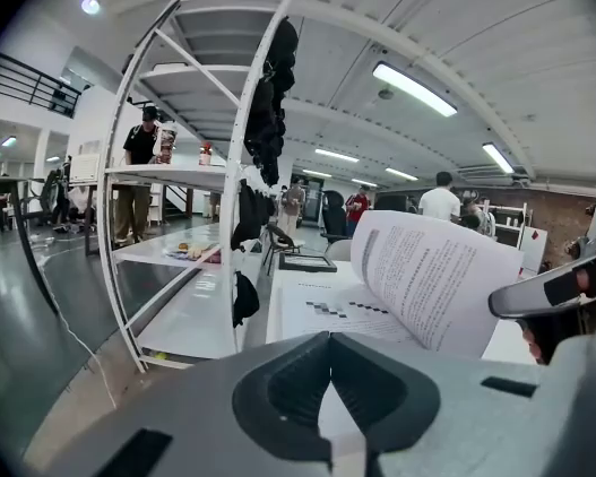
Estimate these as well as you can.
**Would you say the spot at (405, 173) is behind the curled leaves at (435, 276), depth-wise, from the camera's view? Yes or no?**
yes

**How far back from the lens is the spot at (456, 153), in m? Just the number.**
2.665

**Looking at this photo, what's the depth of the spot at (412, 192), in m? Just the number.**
4.310

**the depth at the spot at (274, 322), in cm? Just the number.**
21.0

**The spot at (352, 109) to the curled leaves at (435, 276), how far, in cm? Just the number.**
353.7

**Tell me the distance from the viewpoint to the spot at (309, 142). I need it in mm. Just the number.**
4499

